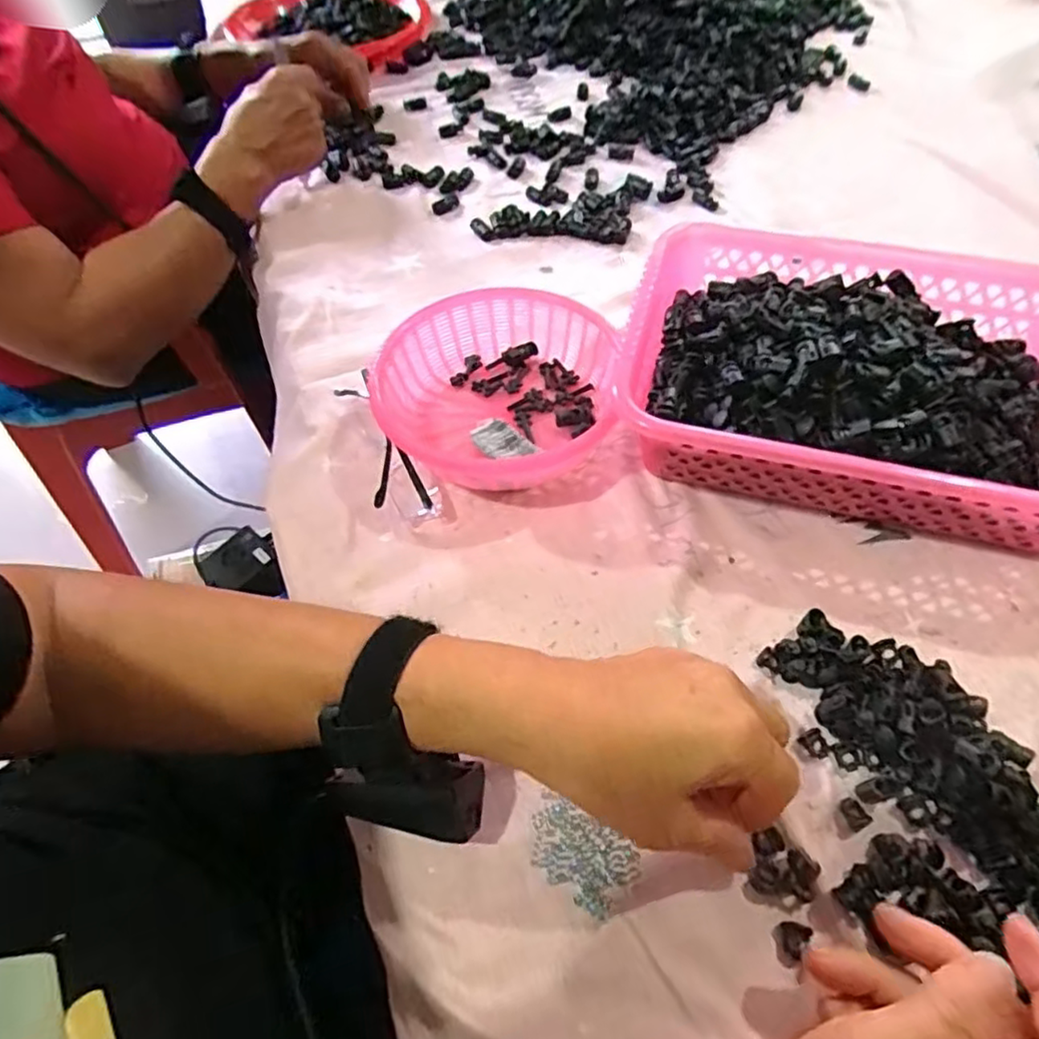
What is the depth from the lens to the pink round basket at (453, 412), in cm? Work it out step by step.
Edge pixels: (368, 389), (617, 389)
Real size parallel to the image plane ≈ 17.3 cm
Apparent size = 617 - 368 = 249 px
Focal length ≈ 640 px
Distance = focal length · real size / apparent size = 640 · 17.3 / 249 = 44.5 cm
